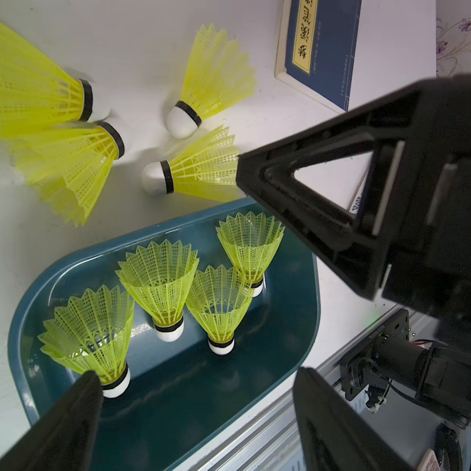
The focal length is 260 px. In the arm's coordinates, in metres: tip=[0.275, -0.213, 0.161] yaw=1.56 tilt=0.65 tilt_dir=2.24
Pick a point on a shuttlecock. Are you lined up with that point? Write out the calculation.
Shuttlecock: at (157, 270)
Spot straight below the gripper: (114, 286)
Offset right in the image ~ 0.024 m
Offset up in the image ~ 0.016 m
Image right, in the arm's axes = (cos(yaw), sin(yaw)) = (cos(1.56), sin(1.56)) = (0.011, 1.000)
Image up, in the arm's axes = (-sin(yaw), cos(yaw)) = (-1.000, 0.011)
Move = offset right * image right + offset up * image up = 0.024 * (0.011, 1.000) + 0.016 * (-1.000, 0.011) = (-0.016, 0.024) m
Goal = tip + move = (0.275, -0.213) + (-0.016, 0.024) = (0.259, -0.189) m
Length of the move = sqrt((-0.016)**2 + 0.024**2) = 0.029 m
Lined up (within 0.02 m)? 0.029 >= 0.02, so no
